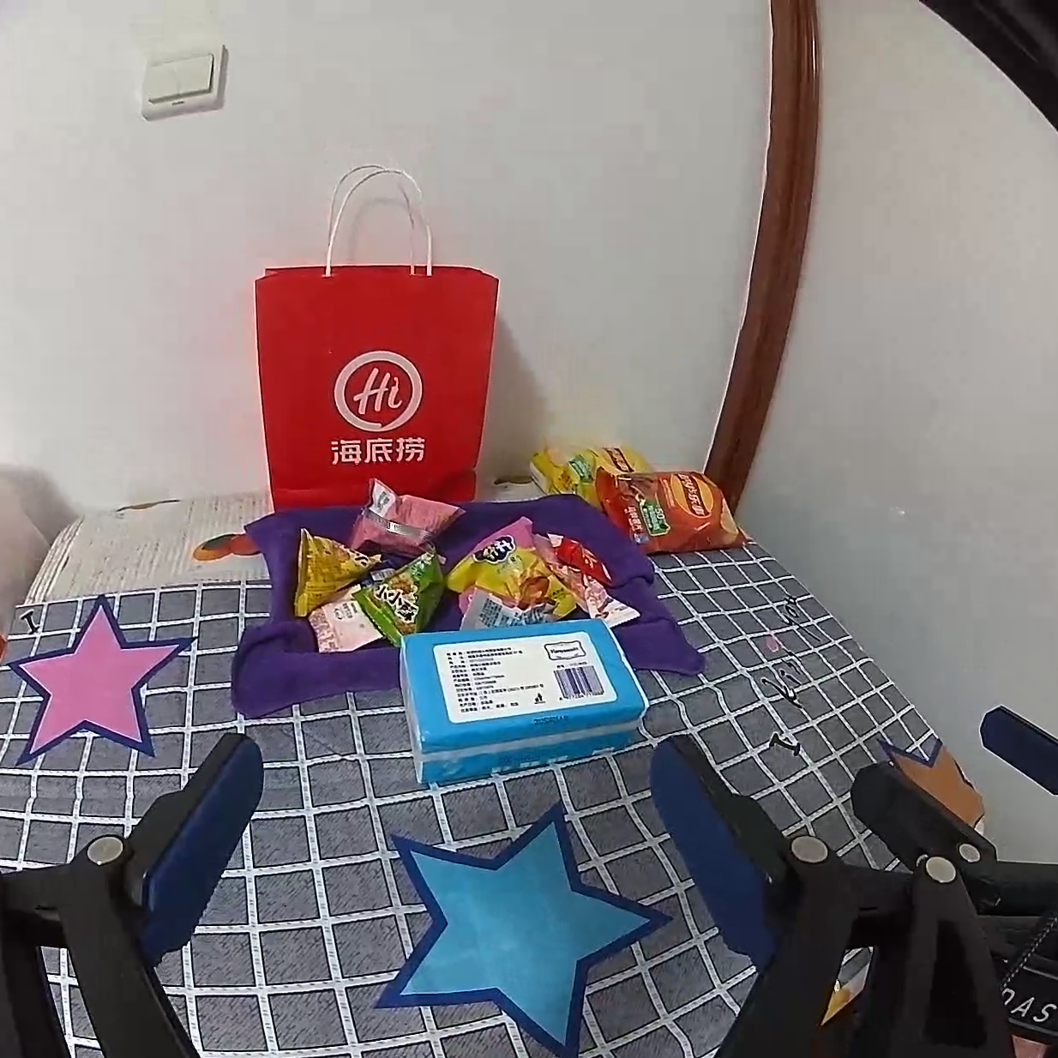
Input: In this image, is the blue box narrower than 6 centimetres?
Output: No.
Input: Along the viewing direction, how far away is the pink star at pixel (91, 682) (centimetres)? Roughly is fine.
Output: 36
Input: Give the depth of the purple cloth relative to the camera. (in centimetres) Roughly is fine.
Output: 36
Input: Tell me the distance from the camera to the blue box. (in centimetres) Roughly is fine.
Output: 33
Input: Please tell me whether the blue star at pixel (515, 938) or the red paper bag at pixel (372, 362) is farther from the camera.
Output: red paper bag
